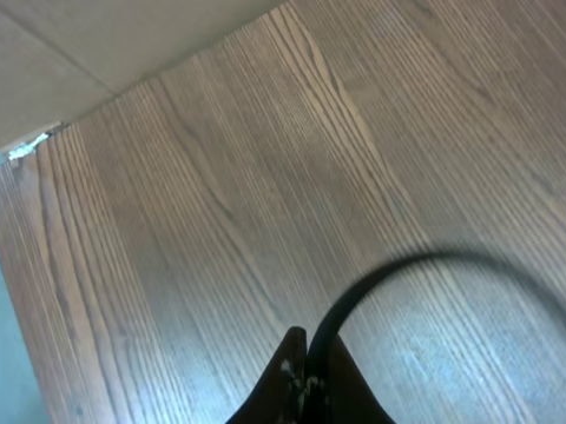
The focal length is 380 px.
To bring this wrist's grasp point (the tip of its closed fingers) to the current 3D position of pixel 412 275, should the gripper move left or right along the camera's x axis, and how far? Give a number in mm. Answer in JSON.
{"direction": "right", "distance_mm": 115}

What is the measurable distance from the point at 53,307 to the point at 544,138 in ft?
1.75

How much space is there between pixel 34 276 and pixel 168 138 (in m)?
0.21

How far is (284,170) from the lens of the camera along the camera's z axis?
0.40 meters

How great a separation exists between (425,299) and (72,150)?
421 millimetres

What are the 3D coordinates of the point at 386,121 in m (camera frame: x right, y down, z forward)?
(0.106, -0.092, 0.385)

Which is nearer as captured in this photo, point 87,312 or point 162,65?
point 87,312

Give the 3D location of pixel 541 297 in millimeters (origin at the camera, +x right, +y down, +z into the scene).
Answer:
(234, 77, 324)

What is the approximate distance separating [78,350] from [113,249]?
0.361 ft

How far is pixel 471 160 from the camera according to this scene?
0.36 metres

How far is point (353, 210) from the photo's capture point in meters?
0.38

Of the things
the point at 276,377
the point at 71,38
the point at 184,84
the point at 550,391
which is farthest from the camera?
the point at 184,84

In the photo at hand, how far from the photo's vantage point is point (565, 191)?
334 millimetres

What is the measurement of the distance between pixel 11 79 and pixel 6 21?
6.9 centimetres

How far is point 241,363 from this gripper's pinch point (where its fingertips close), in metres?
0.31

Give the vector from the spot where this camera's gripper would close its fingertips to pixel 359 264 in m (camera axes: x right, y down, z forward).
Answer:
(0.066, 0.017, 0.271)

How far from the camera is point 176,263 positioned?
1.342 feet

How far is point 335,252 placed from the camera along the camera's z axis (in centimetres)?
37.3

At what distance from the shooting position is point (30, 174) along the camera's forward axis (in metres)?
0.47

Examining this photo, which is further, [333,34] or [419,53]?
[333,34]

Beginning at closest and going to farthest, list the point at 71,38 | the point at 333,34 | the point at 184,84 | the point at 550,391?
the point at 550,391 < the point at 71,38 < the point at 333,34 < the point at 184,84

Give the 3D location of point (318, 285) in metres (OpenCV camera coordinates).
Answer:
(0.035, 0.072, 0.371)

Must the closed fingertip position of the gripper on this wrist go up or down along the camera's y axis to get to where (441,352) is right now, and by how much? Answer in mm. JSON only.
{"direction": "down", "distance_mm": 94}

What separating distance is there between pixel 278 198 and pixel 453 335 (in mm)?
212

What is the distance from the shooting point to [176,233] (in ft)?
1.36

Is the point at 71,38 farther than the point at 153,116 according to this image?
No

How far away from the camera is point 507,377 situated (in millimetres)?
320
